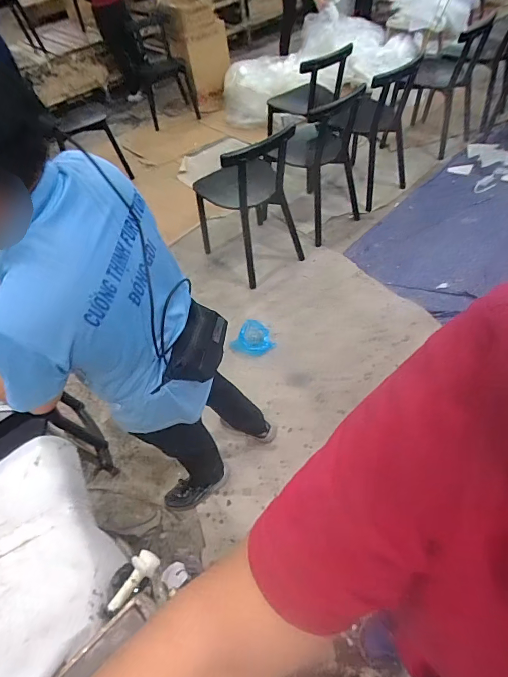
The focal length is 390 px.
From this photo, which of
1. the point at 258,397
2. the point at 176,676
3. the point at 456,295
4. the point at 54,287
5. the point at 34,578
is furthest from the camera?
the point at 456,295

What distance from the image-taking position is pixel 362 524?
0.662 feet

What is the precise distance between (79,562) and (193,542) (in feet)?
2.426

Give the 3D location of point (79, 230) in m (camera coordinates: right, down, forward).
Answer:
(-0.270, -0.166, 0.599)

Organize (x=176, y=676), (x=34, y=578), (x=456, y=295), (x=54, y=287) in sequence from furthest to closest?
(x=456, y=295)
(x=34, y=578)
(x=54, y=287)
(x=176, y=676)

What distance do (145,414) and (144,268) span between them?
36.8 centimetres

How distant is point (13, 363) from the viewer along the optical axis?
0.583 meters

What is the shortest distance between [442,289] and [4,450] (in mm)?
2046

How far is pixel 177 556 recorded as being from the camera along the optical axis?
1.433 meters

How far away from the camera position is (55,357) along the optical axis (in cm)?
58.7

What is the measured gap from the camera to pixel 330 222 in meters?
2.586

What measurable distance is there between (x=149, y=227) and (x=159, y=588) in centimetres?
73.9

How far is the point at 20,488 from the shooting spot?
92.8cm

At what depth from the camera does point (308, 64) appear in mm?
2090

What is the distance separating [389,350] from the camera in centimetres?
184.6

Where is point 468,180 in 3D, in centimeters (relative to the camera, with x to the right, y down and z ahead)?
(136.3, -100.5, 247.4)

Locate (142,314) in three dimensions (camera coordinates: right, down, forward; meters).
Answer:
(-0.200, -0.043, 0.695)

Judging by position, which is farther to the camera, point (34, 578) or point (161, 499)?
point (161, 499)

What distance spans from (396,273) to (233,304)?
0.924 metres

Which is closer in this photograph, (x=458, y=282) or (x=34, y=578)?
(x=34, y=578)

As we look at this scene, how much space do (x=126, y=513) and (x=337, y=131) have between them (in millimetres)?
2119

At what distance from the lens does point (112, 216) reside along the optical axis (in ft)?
2.098

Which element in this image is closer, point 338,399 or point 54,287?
point 54,287
